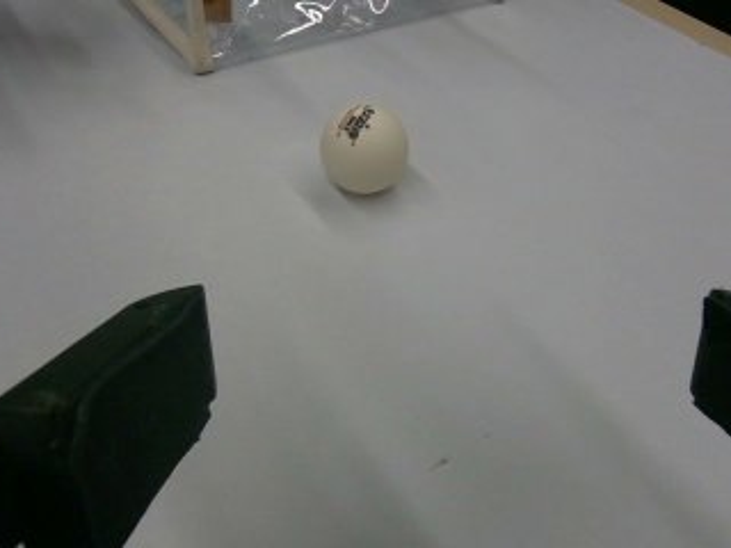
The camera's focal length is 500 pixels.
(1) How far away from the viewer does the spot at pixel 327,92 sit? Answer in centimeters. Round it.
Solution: approx. 29 cm
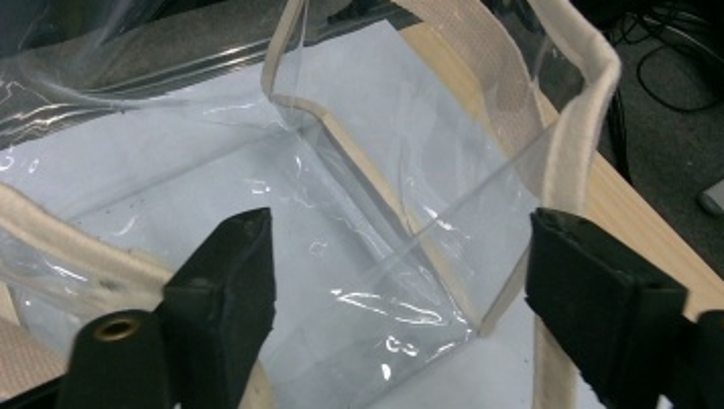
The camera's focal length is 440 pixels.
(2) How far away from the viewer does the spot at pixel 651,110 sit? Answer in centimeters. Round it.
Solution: approx. 129 cm
